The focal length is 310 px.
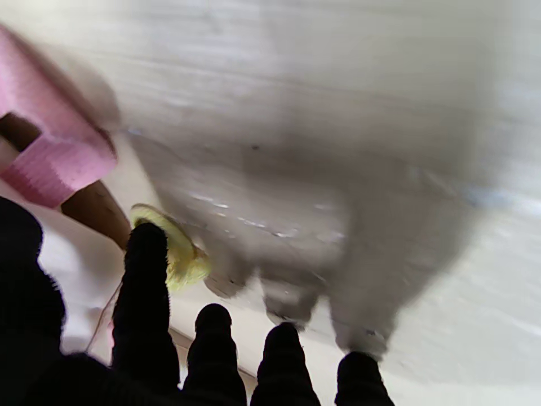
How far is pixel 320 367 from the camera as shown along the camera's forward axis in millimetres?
207

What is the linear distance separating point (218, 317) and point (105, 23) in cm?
11.2

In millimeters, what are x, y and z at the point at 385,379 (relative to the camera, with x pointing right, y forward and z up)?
(58, 165, -90)

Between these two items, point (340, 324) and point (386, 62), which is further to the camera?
point (340, 324)

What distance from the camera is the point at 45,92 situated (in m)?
0.087

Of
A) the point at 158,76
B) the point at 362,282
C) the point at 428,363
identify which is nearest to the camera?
the point at 158,76

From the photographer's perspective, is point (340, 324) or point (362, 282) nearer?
point (362, 282)

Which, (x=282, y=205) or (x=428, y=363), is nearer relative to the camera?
(x=282, y=205)

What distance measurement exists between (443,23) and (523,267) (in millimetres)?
53

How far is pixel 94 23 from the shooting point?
0.064 m

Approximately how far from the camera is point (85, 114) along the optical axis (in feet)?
0.301

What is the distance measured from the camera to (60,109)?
88 millimetres

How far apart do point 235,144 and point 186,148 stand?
0.018 m

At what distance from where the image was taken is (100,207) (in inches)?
6.21

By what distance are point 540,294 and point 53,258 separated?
0.488 ft

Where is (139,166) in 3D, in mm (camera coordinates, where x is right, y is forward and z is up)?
(-47, 106, 13)

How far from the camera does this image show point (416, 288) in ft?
0.296

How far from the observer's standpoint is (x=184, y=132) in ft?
0.264

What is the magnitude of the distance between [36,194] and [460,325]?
15.1cm

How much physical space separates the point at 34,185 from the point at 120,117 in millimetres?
55

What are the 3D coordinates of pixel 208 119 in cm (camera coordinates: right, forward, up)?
(-1.5, 7.3, 2.0)

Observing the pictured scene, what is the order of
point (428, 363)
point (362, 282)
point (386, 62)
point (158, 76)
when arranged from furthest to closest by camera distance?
point (428, 363) > point (362, 282) > point (158, 76) > point (386, 62)

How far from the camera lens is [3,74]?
0.274 feet
